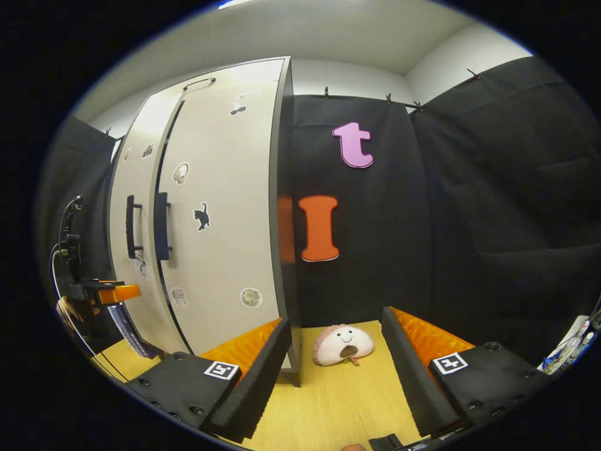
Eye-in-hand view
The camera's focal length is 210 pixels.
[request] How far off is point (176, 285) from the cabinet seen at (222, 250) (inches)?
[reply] 6.1 inches
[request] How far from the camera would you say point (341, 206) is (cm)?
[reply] 88.4 centimeters
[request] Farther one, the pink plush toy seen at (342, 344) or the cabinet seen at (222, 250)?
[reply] The pink plush toy
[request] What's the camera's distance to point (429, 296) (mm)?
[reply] 799 millimeters
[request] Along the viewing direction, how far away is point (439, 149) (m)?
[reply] 0.784 meters
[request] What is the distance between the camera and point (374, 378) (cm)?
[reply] 40.5 centimeters
